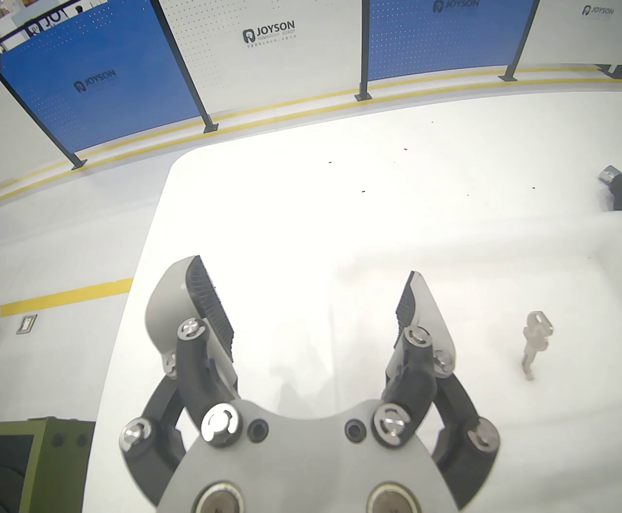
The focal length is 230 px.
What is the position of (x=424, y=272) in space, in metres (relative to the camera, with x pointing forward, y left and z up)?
(0.204, -0.104, -0.005)

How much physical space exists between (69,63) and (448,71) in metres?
3.33

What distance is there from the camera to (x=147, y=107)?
6.676 ft

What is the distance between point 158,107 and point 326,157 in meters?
2.59

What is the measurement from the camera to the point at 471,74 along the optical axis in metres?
2.11

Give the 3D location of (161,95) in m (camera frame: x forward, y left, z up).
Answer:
(1.974, 1.305, 1.537)

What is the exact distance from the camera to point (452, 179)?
0.27 m

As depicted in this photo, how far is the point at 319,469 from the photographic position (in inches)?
1.98

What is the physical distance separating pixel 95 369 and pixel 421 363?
145.4 cm

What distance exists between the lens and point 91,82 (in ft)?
5.87

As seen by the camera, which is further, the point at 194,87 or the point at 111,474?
the point at 194,87

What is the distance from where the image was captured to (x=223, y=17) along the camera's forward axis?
1.56 m

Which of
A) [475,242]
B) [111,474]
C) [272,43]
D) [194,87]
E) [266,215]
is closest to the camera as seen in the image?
[111,474]

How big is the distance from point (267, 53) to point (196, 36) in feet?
1.81

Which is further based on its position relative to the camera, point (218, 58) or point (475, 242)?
point (218, 58)

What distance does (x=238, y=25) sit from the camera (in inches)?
63.95

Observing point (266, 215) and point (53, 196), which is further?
point (53, 196)

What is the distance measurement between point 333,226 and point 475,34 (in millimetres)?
2913

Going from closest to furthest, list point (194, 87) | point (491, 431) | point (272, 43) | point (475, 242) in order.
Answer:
point (491, 431) < point (475, 242) < point (272, 43) < point (194, 87)

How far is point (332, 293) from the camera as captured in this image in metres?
0.20

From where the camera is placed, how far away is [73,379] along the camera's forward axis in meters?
1.00

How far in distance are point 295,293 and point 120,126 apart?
2.98 metres

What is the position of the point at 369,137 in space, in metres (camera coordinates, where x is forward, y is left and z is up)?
(0.342, -0.093, 0.195)
